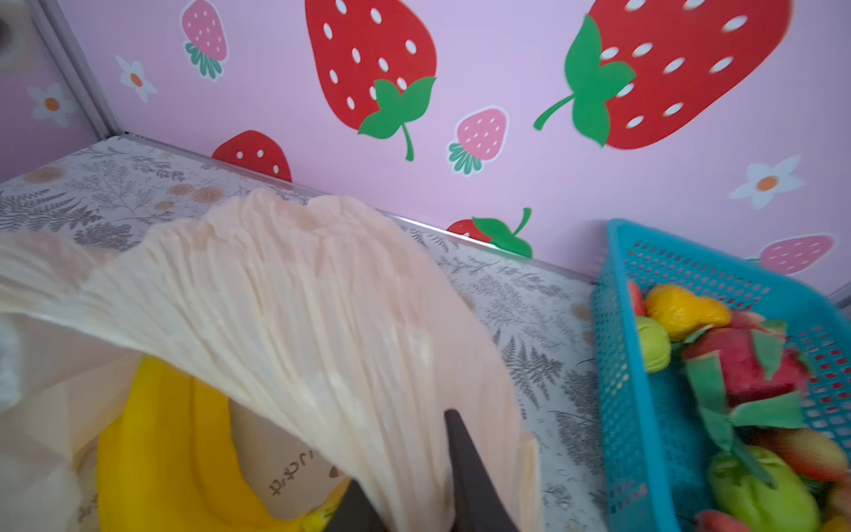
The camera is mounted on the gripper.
If the camera had to face away from the teal basket at column 669, row 440, which way would it rotate, right or left? left
If the gripper was sweeping leftward in the camera view to line up with the green fruit at column 654, row 338 and stopped now, which describes its error, stopped short or overshot? overshot
